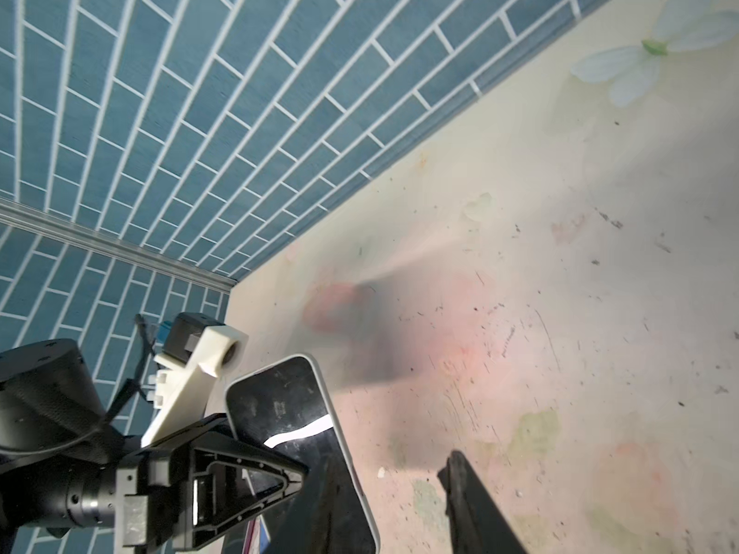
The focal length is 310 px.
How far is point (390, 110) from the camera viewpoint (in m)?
0.463

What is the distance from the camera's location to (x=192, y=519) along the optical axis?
0.632ft

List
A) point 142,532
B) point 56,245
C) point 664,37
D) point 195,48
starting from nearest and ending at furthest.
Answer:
point 142,532, point 664,37, point 195,48, point 56,245

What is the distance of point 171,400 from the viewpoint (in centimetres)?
20.7

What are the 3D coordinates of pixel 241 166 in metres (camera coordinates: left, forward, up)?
(0.220, 0.564, 0.177)

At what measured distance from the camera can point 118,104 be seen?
474 millimetres

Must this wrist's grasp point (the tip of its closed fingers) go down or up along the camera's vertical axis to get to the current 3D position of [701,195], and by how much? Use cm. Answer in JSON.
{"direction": "up", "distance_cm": 10.8}

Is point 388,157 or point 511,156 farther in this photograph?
point 388,157

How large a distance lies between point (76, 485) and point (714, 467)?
384 millimetres

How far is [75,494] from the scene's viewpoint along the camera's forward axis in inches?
7.89

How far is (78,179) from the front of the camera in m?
0.603

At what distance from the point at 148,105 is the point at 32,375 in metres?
0.417

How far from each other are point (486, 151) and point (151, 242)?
76.5 cm

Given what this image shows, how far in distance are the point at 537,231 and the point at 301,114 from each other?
1.200 feet

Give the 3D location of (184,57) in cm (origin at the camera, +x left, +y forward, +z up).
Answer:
(22.9, 41.5, 25.5)

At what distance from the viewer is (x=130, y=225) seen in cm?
71.4

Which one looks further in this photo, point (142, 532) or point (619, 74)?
point (619, 74)

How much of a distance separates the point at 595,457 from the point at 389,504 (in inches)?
7.77

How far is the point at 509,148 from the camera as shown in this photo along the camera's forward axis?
0.345 metres

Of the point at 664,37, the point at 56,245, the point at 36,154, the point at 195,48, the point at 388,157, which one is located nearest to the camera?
the point at 664,37

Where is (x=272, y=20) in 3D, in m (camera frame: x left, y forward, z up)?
(0.109, 0.376, 0.274)

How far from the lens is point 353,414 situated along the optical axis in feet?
1.264

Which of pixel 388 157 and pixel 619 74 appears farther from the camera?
pixel 388 157

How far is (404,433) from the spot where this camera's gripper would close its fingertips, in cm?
25.3

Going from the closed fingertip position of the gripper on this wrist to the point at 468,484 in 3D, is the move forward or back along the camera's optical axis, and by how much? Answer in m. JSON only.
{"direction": "back", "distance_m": 0.020}

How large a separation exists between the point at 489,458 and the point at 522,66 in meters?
0.403

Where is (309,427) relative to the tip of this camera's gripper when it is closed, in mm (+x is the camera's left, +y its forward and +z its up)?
(44, 118, -42)
